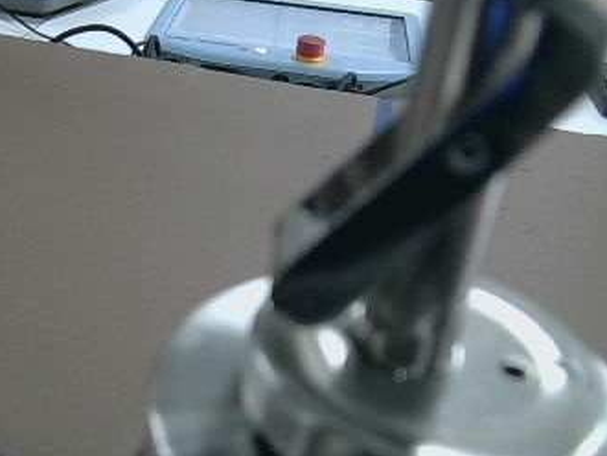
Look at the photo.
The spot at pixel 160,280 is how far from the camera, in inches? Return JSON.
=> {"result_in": 15.2}
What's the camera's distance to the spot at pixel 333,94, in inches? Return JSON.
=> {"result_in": 24.4}
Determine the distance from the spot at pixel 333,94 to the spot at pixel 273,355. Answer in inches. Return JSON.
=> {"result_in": 21.7}
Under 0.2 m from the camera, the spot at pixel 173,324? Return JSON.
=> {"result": false}
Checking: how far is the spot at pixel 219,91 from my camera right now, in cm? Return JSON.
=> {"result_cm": 59.2}
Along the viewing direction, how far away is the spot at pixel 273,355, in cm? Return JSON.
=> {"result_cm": 7.8}
